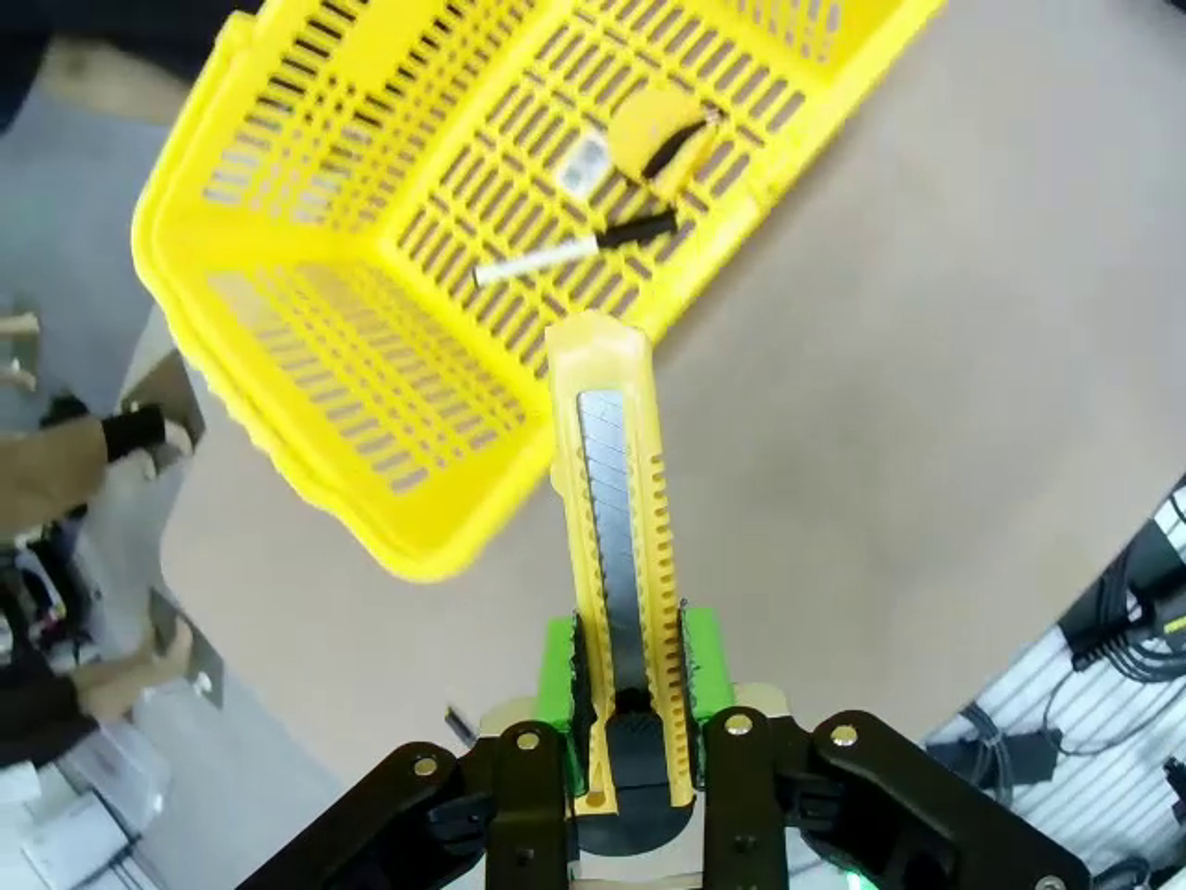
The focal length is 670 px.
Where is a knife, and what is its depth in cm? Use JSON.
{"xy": [612, 503], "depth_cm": 13.3}
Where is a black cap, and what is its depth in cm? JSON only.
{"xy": [642, 228], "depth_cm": 38.7}
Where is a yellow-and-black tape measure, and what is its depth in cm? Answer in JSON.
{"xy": [664, 139], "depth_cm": 36.1}
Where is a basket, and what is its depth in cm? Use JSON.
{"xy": [315, 353], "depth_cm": 33.4}
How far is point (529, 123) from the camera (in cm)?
40.6
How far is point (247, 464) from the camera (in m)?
0.53
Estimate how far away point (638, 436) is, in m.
0.13
